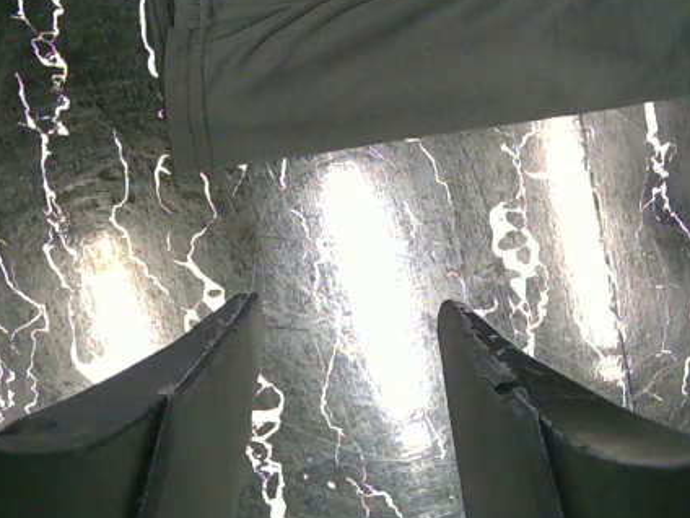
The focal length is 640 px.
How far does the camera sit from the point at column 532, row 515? 7.5 cm
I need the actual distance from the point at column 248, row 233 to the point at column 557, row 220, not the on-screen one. 16.7 cm
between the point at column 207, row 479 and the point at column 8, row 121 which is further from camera The point at column 8, row 121
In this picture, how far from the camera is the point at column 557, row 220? 34.4 cm
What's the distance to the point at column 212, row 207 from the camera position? 31.2 cm
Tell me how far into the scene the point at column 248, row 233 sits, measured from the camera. 31.7 cm
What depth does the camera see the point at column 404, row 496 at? 35.3 cm
